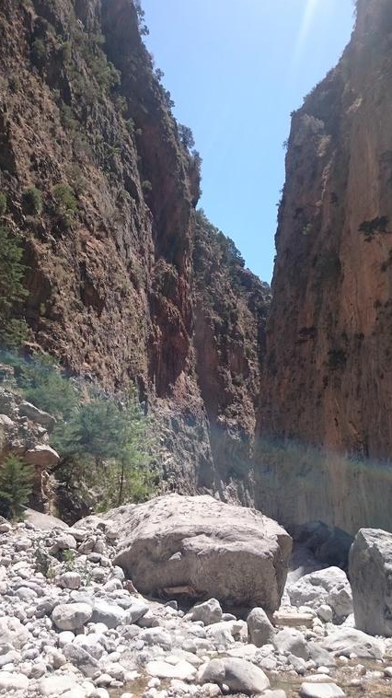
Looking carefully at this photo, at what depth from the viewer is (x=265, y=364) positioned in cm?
3977

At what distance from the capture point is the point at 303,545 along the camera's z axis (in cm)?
2136

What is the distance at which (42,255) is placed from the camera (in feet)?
81.5

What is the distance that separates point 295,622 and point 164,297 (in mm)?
38576

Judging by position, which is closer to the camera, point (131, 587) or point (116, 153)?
point (131, 587)

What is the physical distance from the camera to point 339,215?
30040mm

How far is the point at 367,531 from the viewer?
6983 mm

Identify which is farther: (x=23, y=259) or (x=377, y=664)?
(x=23, y=259)

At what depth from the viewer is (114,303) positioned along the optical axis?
3241cm

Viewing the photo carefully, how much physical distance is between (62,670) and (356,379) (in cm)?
1980

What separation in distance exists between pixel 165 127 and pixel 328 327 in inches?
1148

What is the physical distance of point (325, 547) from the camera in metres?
18.8

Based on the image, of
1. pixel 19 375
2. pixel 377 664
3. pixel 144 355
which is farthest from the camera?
pixel 144 355

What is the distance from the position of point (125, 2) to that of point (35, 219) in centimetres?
2974

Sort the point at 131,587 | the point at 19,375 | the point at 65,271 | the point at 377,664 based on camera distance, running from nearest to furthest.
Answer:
the point at 377,664, the point at 131,587, the point at 19,375, the point at 65,271

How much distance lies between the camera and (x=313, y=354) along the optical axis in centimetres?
3216

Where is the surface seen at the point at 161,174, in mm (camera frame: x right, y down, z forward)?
(-2935, -14849, 48054)

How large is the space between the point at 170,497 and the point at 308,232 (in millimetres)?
31157

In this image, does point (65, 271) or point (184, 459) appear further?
point (184, 459)

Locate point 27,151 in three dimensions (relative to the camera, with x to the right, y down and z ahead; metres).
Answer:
(-7.78, -9.10, 26.08)

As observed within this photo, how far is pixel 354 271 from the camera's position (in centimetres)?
2300

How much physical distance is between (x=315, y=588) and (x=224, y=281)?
193 ft

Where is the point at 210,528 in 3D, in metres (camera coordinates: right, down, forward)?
(0.17, 2.13, 6.73)
